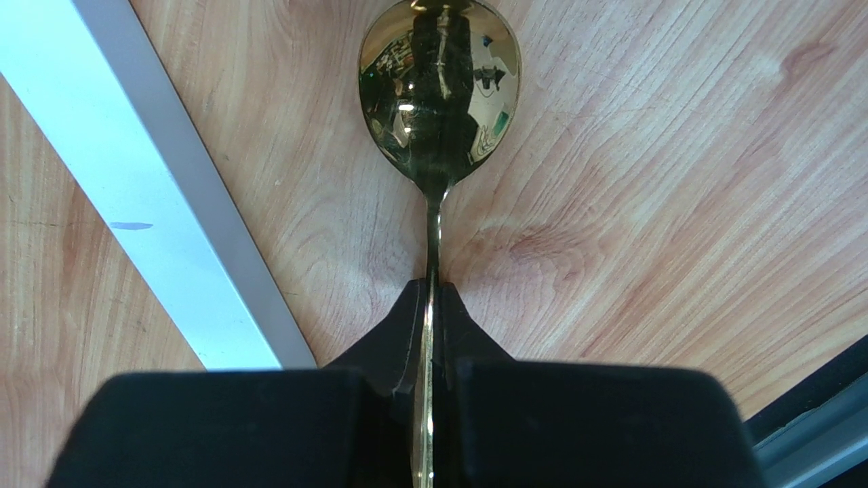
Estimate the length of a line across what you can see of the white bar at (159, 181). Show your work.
Actual span ~ 3.5 cm
Endpoints: (99, 213), (209, 156)
Span in pixels = sqrt((209 - 99)**2 + (213 - 156)**2) = 124 px
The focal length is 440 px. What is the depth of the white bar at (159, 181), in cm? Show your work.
Distance from the camera = focal length * actual span / span in pixels = 440 * 3.5 / 124 = 12.4 cm
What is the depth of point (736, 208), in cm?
12.8
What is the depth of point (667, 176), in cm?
12.5
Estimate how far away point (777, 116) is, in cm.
11.5
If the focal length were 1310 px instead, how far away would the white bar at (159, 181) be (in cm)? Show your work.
Distance from the camera = focal length * actual span / span in pixels = 1310 * 3.5 / 124 = 37.0 cm
